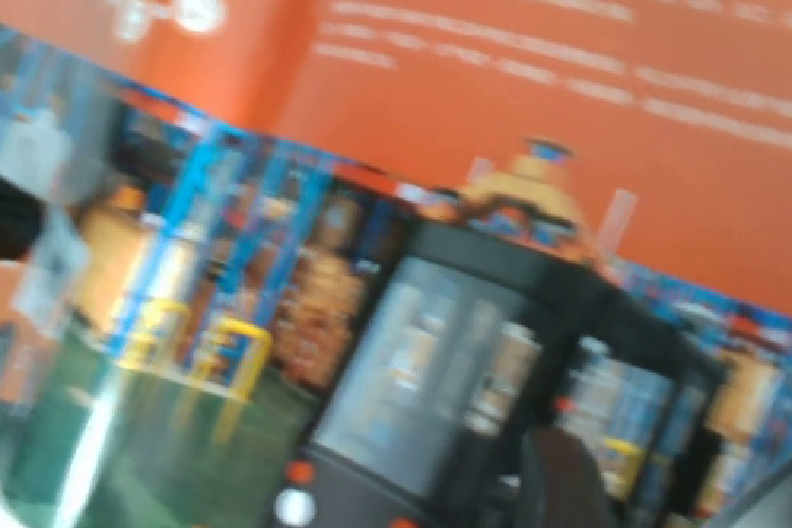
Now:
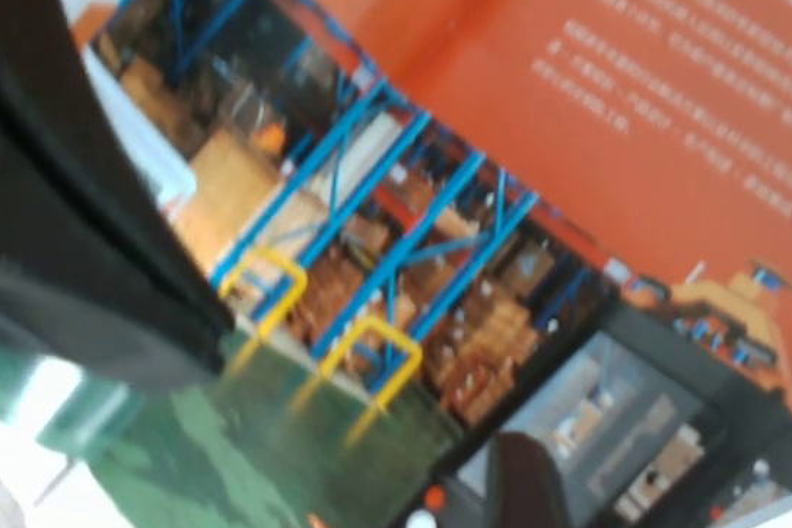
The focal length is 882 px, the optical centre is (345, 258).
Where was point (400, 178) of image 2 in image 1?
[234, 191]
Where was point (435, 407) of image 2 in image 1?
[281, 380]
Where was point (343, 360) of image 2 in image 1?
[210, 367]
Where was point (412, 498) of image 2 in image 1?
[277, 478]
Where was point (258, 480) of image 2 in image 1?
[155, 505]
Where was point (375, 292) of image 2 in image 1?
[225, 295]
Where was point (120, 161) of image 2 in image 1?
moved
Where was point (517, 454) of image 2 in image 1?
on the gripper
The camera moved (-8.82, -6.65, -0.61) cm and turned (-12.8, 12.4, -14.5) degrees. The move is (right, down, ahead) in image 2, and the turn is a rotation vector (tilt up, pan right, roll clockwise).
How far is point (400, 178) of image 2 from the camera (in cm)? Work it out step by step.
Same point in image 1: (234, 191)
Lens distortion: small
Corrected for the turn = (234, 191) rotated by (12.8, -12.4, 14.5) degrees = (72, -76)
Shift in x = 72 - 400 = -328 px
Pixels from centre = 72 - 345 = -273 px
Depth = (focal length * move right - pixels from centre * move ahead) / shift = (882 * (-8.82) - (-273) * (-0.61)) / (-328) = (-7779.24 - 166.53) / (-328) = -7945.77 / (-328) = 24.2 cm
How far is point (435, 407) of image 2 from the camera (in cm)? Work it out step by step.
Same point in image 1: (281, 380)
Lens distortion: small
Corrected for the turn = (281, 380) rotated by (12.8, -12.4, 14.5) degrees = (80, 139)
Shift in x = 80 - 435 = -355 px
Pixels from centre = 80 - 345 = -265 px
Depth = (focal length * move right - pixels from centre * move ahead) / shift = (882 * (-8.82) - (-265) * (-0.61)) / (-355) = (-7779.24 - 161.65) / (-355) = -7940.89 / (-355) = 22.4 cm
